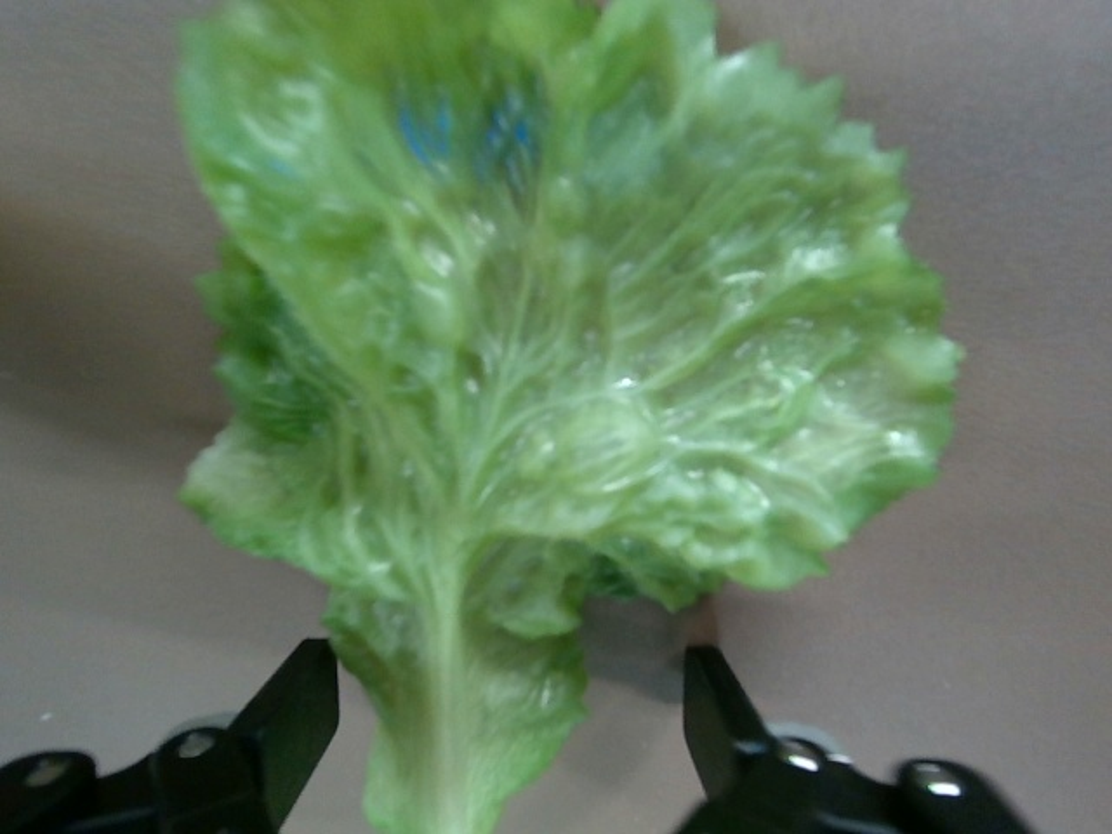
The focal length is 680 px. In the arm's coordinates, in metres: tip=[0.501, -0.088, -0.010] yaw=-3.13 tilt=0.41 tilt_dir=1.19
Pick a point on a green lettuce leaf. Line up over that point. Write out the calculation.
Green lettuce leaf: at (556, 381)
Where the gripper would land: (516, 664)
Gap right in the image ~ 0.015 m
Gap up in the image ~ 0.090 m
Image right, in the arm's axes = (cos(yaw), sin(yaw)) = (cos(-3.13), sin(-3.13)) = (-1.000, -0.012)
Image up, in the arm's axes = (-sin(yaw), cos(yaw)) = (0.012, -1.000)
Move = gap right * image right + gap up * image up = 0.015 * (-1.000, -0.012) + 0.090 * (0.012, -1.000) = (-0.014, -0.090) m
Goal = tip + move = (0.501, -0.088) + (-0.014, -0.090) = (0.487, -0.178) m
Distance to move = sqrt((-0.014)**2 + (-0.090)**2) = 0.091 m
Lined up to begin with (within 0.02 m)? 0.091 >= 0.02, so no
